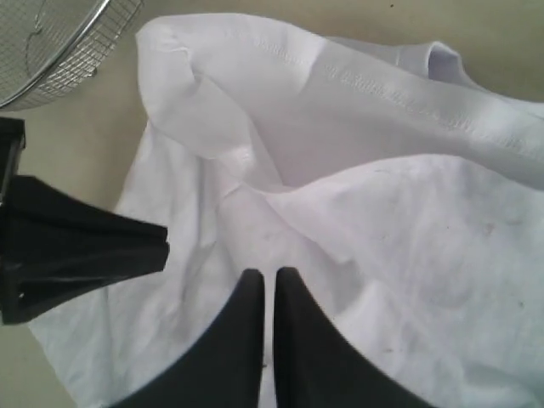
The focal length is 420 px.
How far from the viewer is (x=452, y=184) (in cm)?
20.8

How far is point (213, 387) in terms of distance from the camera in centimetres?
6.3

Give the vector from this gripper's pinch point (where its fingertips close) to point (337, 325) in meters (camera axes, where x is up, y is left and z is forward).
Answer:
(-0.039, -0.034, 0.094)

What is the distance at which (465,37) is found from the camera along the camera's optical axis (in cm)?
24.4

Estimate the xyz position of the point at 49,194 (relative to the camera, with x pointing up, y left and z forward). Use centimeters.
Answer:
(-0.3, 7.9, 15.2)

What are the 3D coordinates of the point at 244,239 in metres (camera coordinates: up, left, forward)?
(-0.030, 0.015, 0.239)

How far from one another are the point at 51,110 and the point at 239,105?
211mm

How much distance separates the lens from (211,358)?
73 millimetres

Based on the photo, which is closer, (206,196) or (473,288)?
(473,288)

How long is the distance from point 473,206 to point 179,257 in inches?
6.93

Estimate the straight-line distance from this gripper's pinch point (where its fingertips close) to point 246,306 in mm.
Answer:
29

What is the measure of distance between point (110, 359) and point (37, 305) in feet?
0.466

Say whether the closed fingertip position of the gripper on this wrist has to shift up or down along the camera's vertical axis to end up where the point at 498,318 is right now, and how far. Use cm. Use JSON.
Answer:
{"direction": "down", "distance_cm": 2.9}

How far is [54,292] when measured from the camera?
0.515ft

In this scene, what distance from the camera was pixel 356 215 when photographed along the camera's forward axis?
22.3 cm

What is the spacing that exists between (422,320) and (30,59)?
0.375m

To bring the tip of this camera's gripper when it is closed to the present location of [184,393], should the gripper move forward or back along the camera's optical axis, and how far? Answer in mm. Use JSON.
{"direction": "back", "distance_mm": 59}

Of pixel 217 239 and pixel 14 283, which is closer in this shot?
pixel 14 283

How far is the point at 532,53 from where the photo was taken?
0.227 m

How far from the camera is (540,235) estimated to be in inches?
7.74

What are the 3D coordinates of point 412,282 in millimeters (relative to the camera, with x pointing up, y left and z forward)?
(-48, -71, 212)

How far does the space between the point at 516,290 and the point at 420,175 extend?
0.068 m

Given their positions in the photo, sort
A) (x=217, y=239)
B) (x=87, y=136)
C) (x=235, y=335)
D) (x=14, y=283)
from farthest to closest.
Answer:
(x=87, y=136) > (x=217, y=239) > (x=14, y=283) > (x=235, y=335)

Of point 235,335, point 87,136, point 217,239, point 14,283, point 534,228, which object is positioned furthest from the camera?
point 87,136

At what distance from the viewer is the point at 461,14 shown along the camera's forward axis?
0.814ft

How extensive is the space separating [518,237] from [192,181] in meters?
0.185
